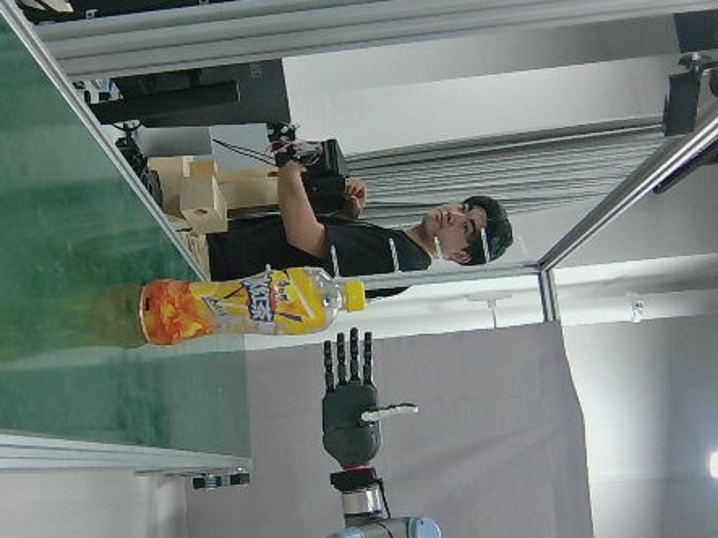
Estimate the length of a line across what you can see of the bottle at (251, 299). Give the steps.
Actual size ~ 5.8 cm
Edge pixels: (250, 278), (254, 332)
Size in the image = sqrt((254 - 250)**2 + (332 - 278)**2) = 54 px
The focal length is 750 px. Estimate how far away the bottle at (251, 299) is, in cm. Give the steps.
Depth = focal length * actual size / size in the image = 750 * 5.8 / 54 = 80.6 cm
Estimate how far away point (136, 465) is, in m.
0.672
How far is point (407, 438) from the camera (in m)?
1.771
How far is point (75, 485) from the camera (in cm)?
107.3
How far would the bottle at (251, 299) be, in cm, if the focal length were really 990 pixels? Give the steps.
Depth = focal length * actual size / size in the image = 990 * 5.8 / 54 = 106.3 cm
